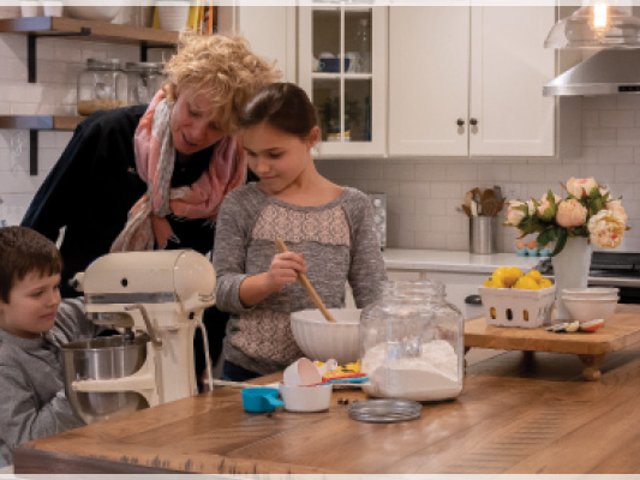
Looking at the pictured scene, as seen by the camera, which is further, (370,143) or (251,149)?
(370,143)

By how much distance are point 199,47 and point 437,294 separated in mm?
913

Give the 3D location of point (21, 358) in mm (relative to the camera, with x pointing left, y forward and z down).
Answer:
(592, 2409, 235)

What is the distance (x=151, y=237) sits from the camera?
3.05 meters

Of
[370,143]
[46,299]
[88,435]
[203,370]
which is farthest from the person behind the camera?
[370,143]

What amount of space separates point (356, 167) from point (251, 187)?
11.1ft

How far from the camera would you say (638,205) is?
5.38m

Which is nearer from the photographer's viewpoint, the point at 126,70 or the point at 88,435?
the point at 88,435

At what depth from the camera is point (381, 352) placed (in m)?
2.12

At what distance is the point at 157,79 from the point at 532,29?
163cm

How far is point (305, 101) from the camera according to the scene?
2.61 meters

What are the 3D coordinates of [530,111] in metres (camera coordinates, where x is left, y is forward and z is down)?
(-0.91, 5.19, -0.56)

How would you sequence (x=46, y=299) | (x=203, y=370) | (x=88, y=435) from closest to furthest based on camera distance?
1. (x=88, y=435)
2. (x=46, y=299)
3. (x=203, y=370)

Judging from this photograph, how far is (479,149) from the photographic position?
5330 millimetres

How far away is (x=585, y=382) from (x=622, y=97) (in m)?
3.25

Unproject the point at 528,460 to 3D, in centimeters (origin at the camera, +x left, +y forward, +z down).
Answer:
(-30, 171, 32)

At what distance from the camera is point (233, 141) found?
301cm

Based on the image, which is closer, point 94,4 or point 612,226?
point 612,226

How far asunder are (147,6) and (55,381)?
3042 millimetres

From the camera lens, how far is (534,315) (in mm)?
2512

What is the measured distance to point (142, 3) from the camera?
5.15 m

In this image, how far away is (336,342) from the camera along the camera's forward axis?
2411 mm

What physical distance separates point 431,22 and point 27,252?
3265 millimetres
